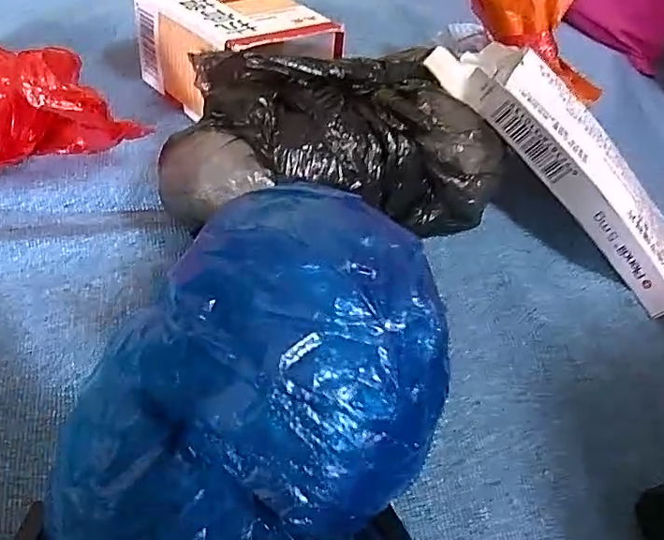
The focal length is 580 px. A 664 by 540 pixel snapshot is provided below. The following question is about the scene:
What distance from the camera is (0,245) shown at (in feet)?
0.553

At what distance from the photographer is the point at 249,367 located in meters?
0.083

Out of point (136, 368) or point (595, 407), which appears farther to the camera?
point (595, 407)

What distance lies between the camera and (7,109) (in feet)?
0.575

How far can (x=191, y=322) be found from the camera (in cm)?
8.8

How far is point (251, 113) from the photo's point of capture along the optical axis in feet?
0.514

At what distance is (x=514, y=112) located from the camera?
7.15 inches

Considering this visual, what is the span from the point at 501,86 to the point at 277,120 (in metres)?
0.076

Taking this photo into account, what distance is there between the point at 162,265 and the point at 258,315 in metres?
0.094

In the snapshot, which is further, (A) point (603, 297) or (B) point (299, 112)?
(A) point (603, 297)

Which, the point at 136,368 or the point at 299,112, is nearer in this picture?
the point at 136,368

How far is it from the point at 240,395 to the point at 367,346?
2.0 centimetres

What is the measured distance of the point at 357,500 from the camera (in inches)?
3.30

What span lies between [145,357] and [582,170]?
0.157m

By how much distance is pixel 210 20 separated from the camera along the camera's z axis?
0.191 metres

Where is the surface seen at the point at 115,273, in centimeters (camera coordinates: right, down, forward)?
(-6.5, 0.0, 16.7)

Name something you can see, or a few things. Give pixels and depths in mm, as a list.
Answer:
- crumpled blue plastic bag (257, 416): 81 mm
- white box (573, 162): 181 mm
- orange wrapper (528, 13): 222 mm
- black bag (358, 135): 165 mm
- orange-white box (228, 22): 190 mm

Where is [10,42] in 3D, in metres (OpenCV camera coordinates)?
(-0.163, -0.131, 0.258)
